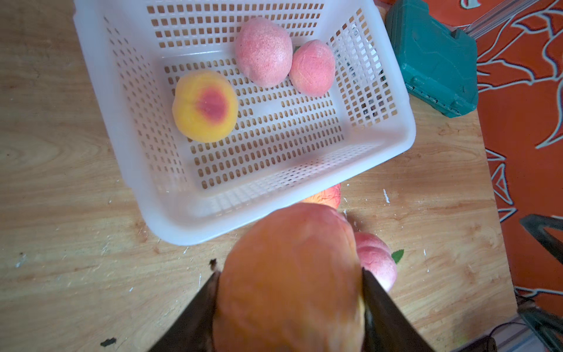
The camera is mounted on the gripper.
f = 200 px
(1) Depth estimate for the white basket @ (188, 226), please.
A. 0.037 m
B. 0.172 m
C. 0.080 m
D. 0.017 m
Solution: B
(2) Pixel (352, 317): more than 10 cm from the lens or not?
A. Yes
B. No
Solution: B
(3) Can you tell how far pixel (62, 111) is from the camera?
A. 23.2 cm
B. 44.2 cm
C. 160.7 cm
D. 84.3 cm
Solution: A
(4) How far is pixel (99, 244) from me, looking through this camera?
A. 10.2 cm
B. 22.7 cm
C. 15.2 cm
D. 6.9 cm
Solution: B
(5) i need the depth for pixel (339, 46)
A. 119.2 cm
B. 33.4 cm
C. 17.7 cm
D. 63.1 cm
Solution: B
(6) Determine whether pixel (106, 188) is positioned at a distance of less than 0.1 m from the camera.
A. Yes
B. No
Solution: B
